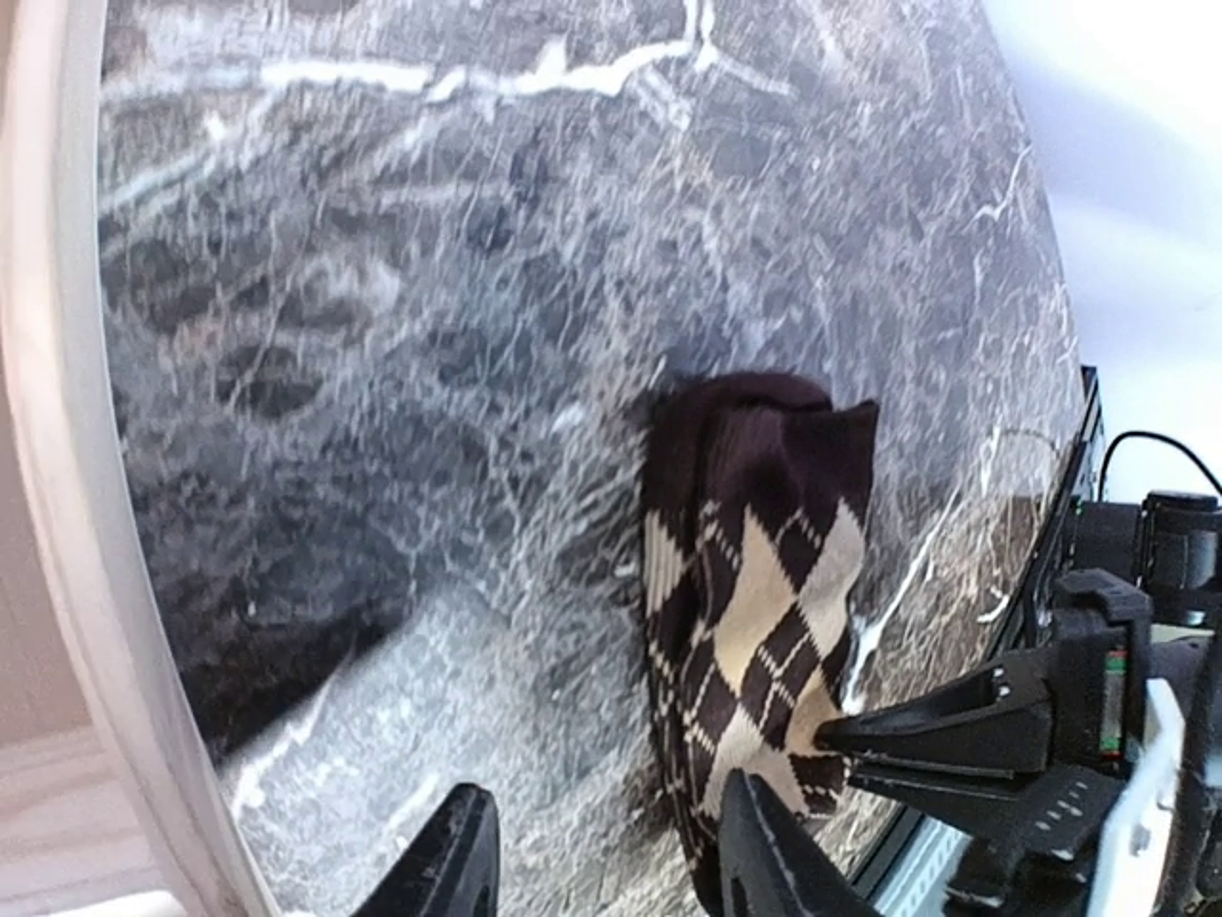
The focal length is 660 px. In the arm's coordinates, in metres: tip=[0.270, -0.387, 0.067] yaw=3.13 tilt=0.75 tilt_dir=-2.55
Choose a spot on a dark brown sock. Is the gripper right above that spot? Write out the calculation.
Dark brown sock: pixel (757, 472)
Where the gripper would land: (453, 699)
Gap right in the image ≈ 0.081 m
Gap up in the image ≈ 0.047 m
Image right, in the arm's axes = (cos(yaw), sin(yaw)) = (cos(3.13), sin(3.13)) = (-1.000, 0.012)
Image up, in the arm's axes = (-sin(yaw), cos(yaw)) = (-0.012, -1.000)
Move = gap right × image right + gap up × image up = 0.081 × (-1.000, 0.012) + 0.047 × (-0.012, -1.000) = (-0.082, -0.046) m
Goal = tip + move = (0.270, -0.387) + (-0.082, -0.046) = (0.188, -0.433) m
Distance to move = √((-0.082)² + (-0.046)²) = 0.094 m
Lined up (within 0.02 m)? 0.094 ≥ 0.02, so no
